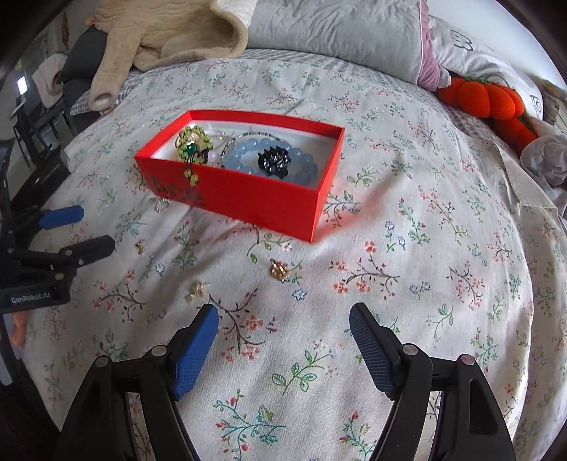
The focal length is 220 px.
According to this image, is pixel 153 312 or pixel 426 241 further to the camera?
pixel 426 241

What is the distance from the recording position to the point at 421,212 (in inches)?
7.77

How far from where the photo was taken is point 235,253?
6.41 inches

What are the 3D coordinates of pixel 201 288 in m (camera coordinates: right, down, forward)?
(-0.061, 0.028, 0.150)

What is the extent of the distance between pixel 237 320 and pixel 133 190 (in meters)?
0.20

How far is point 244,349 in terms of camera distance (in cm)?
12.8

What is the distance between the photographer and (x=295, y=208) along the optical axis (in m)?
0.14

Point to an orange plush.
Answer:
(486,99)

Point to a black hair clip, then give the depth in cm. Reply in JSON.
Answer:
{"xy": [274, 159], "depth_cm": 15.1}

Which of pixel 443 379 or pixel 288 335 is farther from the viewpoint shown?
pixel 288 335

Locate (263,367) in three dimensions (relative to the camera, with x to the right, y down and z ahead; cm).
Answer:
(-1.3, 7.4, 12.3)

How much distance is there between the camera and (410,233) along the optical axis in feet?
0.60

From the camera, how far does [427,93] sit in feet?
1.43

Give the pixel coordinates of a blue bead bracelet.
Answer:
(245, 151)

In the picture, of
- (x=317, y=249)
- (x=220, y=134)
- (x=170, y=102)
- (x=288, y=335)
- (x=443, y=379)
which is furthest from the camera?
(x=170, y=102)

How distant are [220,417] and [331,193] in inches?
8.08

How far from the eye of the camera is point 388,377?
0.208 ft

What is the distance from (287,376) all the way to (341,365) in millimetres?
38

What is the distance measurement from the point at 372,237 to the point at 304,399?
5.40 inches

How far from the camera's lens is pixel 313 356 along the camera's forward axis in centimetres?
13.2
